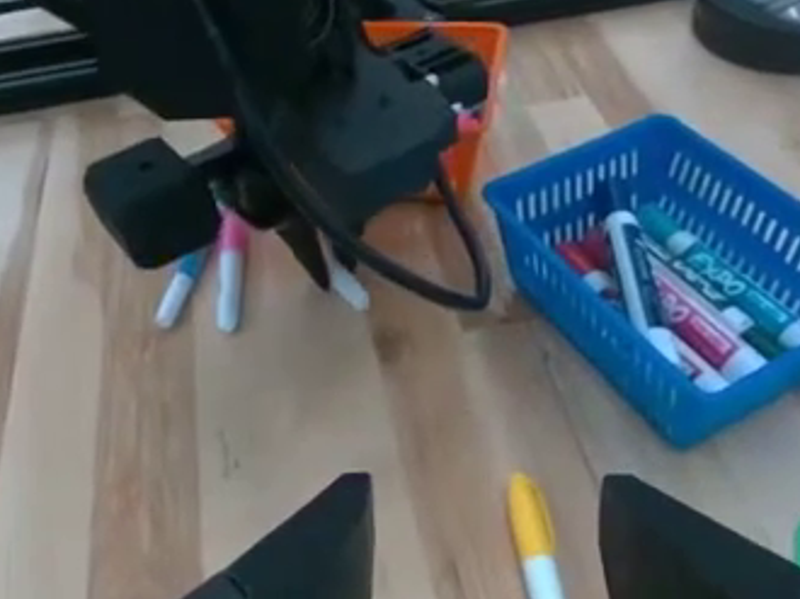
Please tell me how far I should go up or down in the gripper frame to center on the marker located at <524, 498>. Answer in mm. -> It's 104 millimeters down in the gripper's frame.
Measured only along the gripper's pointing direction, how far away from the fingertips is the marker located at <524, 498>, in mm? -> 180 millimeters.
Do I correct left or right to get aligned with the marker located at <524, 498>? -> The answer is right.
